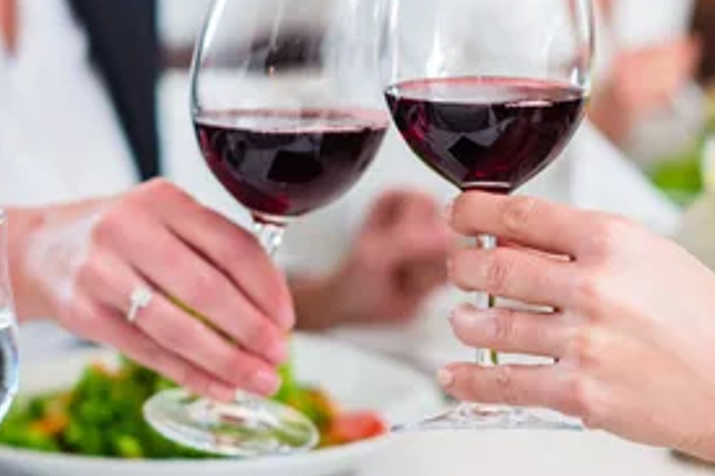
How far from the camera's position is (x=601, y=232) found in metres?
0.81

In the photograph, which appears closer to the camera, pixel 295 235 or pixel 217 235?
pixel 217 235

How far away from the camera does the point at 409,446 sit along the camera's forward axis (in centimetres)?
131

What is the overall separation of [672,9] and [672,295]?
122 inches

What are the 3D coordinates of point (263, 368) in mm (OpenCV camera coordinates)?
(-60, 84, 1088)

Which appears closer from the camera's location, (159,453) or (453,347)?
(159,453)

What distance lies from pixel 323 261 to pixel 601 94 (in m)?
0.51

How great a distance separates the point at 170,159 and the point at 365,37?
1.48 m

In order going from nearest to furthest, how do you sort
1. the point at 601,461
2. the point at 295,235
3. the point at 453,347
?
1. the point at 601,461
2. the point at 453,347
3. the point at 295,235

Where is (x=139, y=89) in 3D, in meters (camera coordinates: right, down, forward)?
(-0.25, -0.17, 1.95)

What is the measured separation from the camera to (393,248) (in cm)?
173

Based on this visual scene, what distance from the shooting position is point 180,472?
45.1 inches

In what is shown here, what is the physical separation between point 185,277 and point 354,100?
15 cm

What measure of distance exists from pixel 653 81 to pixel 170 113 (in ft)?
2.53

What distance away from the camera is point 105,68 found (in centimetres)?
191

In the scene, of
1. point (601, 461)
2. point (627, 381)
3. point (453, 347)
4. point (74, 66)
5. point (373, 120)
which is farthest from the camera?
point (74, 66)

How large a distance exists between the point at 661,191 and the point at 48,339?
90 cm

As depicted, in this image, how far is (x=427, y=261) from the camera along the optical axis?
1.72 m

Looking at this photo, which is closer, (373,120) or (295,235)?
(373,120)

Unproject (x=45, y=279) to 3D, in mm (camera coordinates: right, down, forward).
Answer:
(-209, 27, 1137)

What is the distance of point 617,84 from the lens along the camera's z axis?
96.2 inches

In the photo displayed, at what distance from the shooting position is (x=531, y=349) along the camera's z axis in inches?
32.6

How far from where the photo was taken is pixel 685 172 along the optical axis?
226 cm
